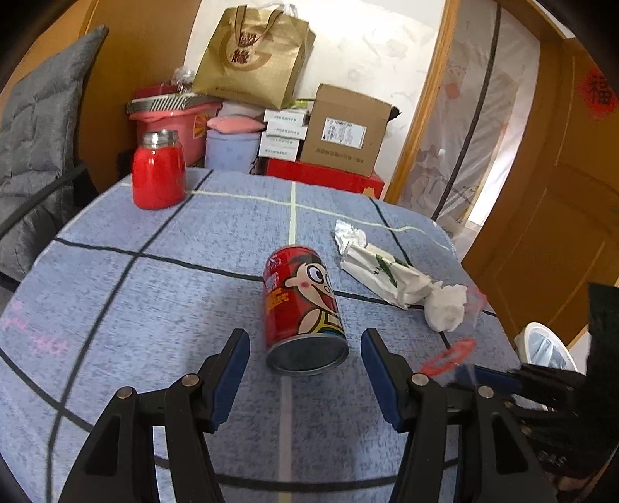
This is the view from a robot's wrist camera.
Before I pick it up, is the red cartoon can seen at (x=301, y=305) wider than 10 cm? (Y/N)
N.

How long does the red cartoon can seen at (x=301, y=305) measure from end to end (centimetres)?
About 9.3 cm.

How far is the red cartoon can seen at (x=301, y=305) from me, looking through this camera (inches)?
About 5.4 in.

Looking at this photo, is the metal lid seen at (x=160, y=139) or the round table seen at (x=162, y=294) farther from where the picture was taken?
The metal lid.

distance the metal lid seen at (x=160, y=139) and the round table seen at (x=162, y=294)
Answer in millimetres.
About 211 mm.

